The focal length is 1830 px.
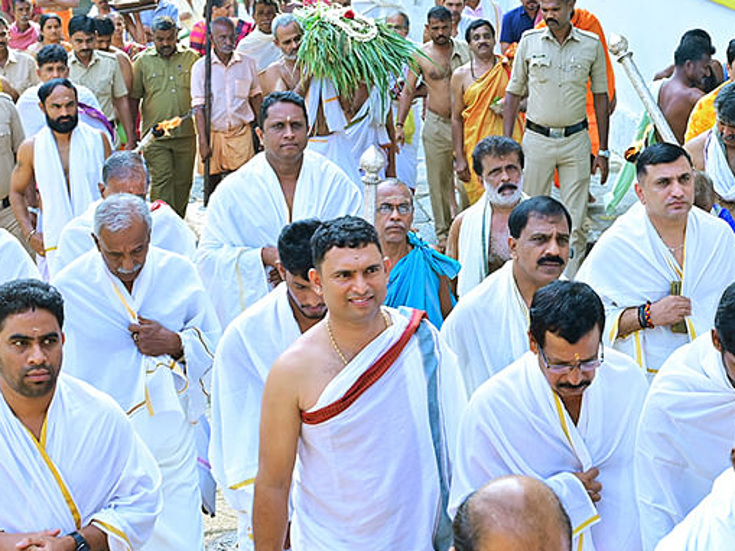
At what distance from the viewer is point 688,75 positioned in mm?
10293

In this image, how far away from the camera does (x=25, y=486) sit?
17.1 feet

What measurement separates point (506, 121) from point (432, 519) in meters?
6.11

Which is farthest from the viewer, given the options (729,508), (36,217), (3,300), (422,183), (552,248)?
(422,183)

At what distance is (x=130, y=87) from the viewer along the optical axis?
12573 millimetres

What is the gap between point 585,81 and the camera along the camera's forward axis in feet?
37.2

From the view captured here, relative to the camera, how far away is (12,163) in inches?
433

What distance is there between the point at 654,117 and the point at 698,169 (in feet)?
5.50

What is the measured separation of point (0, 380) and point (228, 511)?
3.47 m

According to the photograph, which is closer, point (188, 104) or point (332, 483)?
point (332, 483)

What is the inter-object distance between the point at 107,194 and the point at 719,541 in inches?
185

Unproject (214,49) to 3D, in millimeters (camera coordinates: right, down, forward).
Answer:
(-1019, -1510, 12266)

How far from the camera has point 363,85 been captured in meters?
11.3

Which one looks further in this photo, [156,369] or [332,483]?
[156,369]

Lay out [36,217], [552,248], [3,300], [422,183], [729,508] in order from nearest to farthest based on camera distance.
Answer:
[729,508], [3,300], [552,248], [36,217], [422,183]

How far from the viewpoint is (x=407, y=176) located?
12.8 m

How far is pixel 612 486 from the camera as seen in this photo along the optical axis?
5651 millimetres

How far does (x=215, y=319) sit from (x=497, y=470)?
214 cm

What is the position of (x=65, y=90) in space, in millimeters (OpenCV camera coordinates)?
(-1546, -954, 9483)

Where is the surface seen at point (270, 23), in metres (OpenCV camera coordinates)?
(-0.69, -1.80, 13.11)

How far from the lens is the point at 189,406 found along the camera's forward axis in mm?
7271

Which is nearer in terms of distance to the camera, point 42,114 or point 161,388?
point 161,388

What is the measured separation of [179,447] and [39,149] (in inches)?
119
